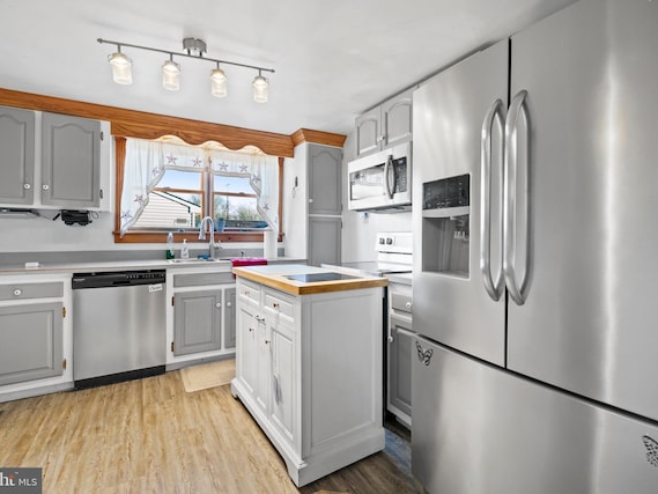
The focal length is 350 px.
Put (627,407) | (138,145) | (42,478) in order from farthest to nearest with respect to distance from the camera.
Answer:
(138,145) → (42,478) → (627,407)

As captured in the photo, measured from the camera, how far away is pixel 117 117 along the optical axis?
10.6 feet

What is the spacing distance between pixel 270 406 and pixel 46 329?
196cm

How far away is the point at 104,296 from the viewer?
2854mm

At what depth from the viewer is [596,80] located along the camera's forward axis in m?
0.99

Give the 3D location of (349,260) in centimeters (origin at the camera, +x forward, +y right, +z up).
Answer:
(395, 24, -16)

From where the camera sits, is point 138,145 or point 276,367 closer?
point 276,367

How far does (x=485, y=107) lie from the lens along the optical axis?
131 centimetres

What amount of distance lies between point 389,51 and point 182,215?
8.95 ft

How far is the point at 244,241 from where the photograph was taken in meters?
4.10

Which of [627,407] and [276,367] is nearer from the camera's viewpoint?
[627,407]

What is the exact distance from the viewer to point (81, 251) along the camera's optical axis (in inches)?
129

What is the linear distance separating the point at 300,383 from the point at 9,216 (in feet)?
9.95

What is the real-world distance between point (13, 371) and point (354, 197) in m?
2.99

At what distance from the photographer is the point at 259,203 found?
4113 millimetres

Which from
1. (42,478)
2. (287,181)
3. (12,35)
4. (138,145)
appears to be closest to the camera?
(42,478)

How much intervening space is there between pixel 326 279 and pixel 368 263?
1179 mm

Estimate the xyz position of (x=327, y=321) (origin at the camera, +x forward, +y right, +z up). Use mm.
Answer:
(1769, -6, -379)

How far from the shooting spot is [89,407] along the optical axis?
2493 mm

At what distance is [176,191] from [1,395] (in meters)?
2.22

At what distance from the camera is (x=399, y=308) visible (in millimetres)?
2166

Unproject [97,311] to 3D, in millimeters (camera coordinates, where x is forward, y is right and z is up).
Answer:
(2833, -1885, -528)

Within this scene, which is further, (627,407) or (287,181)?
(287,181)
